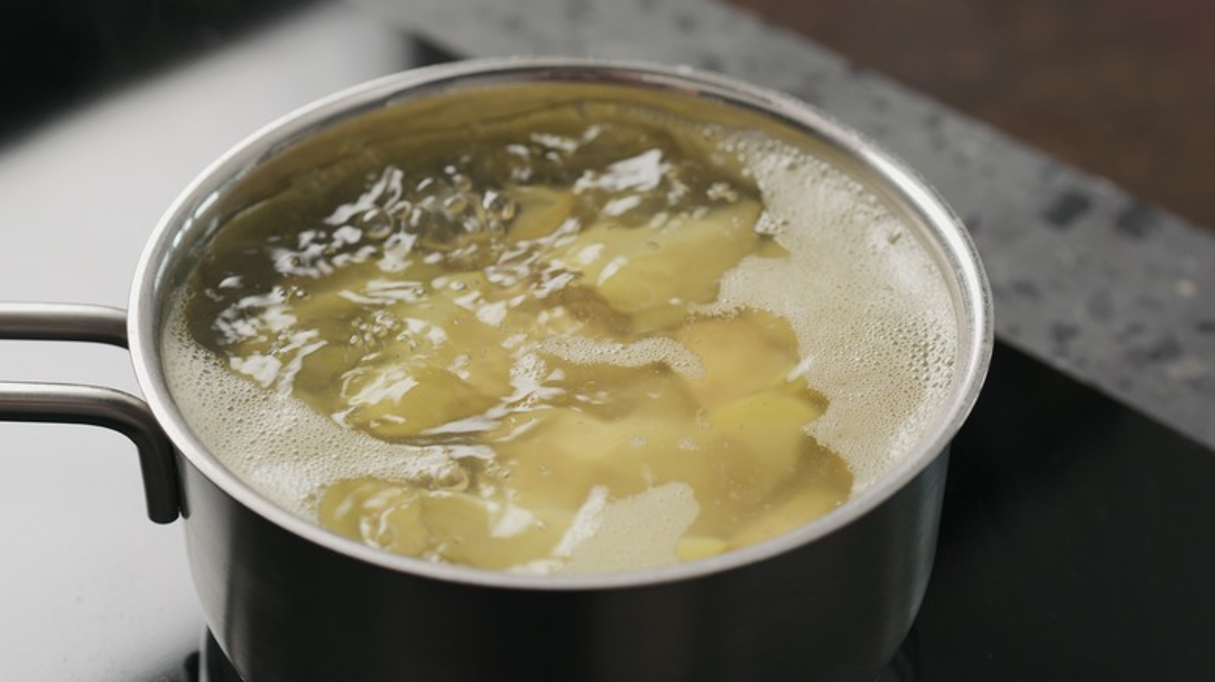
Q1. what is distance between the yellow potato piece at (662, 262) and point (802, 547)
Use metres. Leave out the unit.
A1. 0.135

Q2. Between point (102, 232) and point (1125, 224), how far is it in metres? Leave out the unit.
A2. 0.321

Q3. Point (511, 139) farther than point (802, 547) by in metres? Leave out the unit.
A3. 0.159

